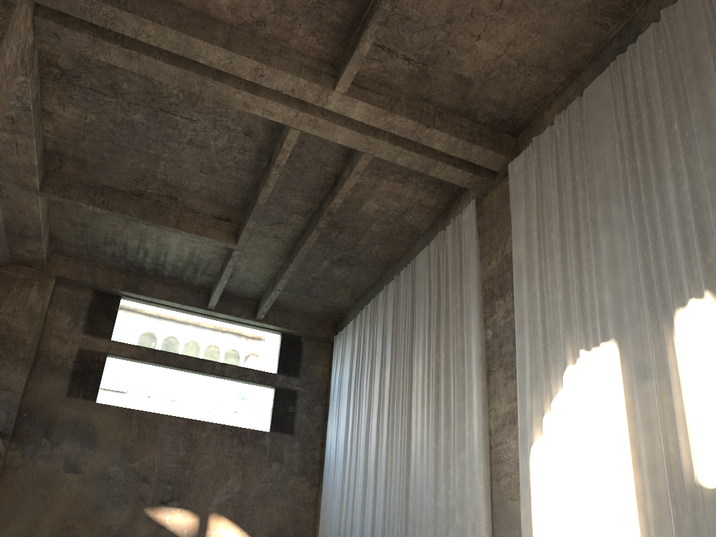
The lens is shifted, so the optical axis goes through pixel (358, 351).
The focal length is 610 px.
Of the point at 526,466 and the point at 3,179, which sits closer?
the point at 526,466

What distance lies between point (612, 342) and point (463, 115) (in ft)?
17.8

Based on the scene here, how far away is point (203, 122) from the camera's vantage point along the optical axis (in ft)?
38.2

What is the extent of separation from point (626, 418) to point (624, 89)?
4.71 meters

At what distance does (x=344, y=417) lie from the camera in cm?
1642

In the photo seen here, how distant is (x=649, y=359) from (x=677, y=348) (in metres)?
0.43

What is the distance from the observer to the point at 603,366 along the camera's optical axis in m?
7.89

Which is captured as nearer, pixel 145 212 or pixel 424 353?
pixel 424 353

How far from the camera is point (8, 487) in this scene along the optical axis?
14.5 meters

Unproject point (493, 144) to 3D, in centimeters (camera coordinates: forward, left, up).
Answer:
(1118, -247, 377)

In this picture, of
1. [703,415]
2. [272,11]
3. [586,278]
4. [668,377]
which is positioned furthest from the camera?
[272,11]

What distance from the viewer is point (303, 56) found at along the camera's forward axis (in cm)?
1003

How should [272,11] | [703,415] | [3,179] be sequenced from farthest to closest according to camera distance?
[3,179]
[272,11]
[703,415]

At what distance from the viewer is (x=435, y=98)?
10759 mm

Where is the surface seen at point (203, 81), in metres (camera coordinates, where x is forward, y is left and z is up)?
(10.03, 2.53, 4.41)

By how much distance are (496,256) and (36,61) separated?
8.64 meters

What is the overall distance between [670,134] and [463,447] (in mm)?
5682

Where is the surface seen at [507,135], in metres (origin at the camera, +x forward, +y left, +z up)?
(11.43, -2.79, 4.02)

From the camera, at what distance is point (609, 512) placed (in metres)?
7.31

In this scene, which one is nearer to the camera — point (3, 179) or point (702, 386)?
point (702, 386)

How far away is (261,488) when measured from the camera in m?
16.9

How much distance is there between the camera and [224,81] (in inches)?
397

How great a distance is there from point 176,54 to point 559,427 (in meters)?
8.27
